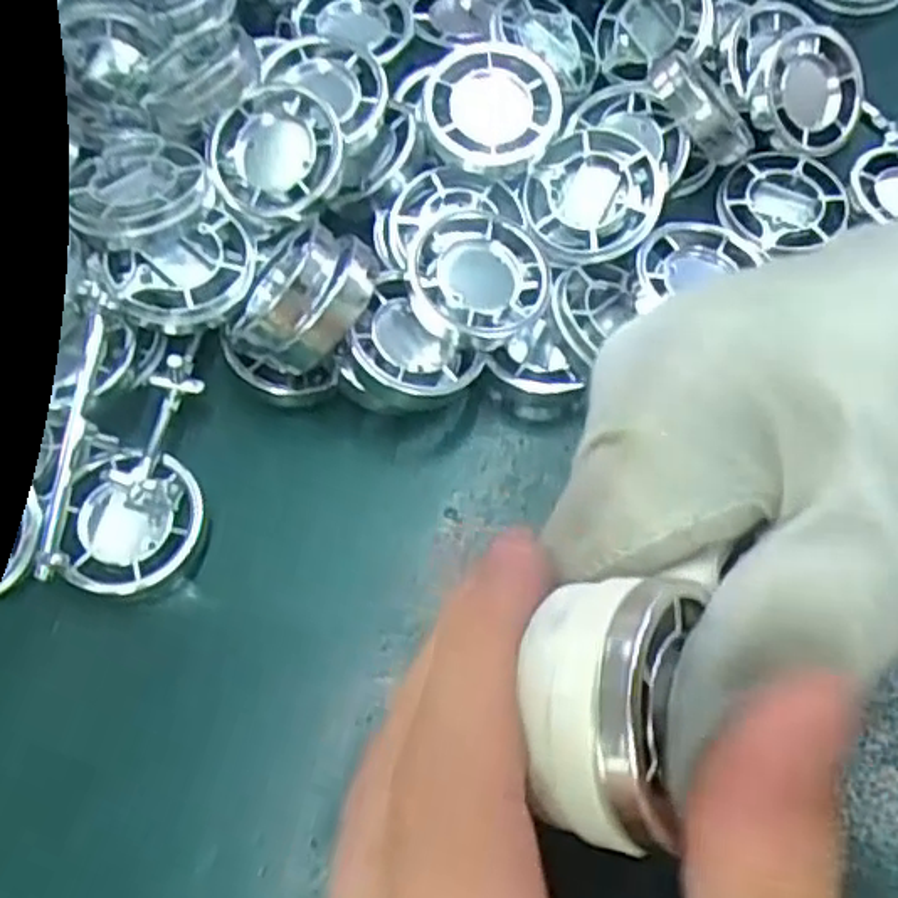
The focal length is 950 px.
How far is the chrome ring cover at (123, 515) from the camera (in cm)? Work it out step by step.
Edge pixels: (129, 449), (129, 597)
Real size ≈ 3.7 cm
Size in pixels = 597 - 449 = 148 px
Distance from the camera = focal length · real size / size in pixels = 950 · 3.7 / 148 = 23.8 cm
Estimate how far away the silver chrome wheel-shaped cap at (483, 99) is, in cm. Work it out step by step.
Edge pixels: (421, 107), (563, 107)
Real size ≈ 4.0 cm
Size in pixels = 563 - 421 = 142 px
Distance from the camera = focal length · real size / size in pixels = 950 · 4.0 / 142 = 26.8 cm
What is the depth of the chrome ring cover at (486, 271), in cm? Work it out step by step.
Edge pixels: (405, 275), (549, 275)
Real size ≈ 3.9 cm
Size in pixels = 549 - 405 = 144 px
Distance from the camera = focal length · real size / size in pixels = 950 · 3.9 / 144 = 25.7 cm
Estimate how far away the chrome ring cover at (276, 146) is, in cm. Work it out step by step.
Edge pixels: (271, 84), (271, 224)
Real size ≈ 4.0 cm
Size in pixels = 224 - 84 = 140 px
Distance from the camera = focal length · real size / size in pixels = 950 · 4.0 / 140 = 27.1 cm
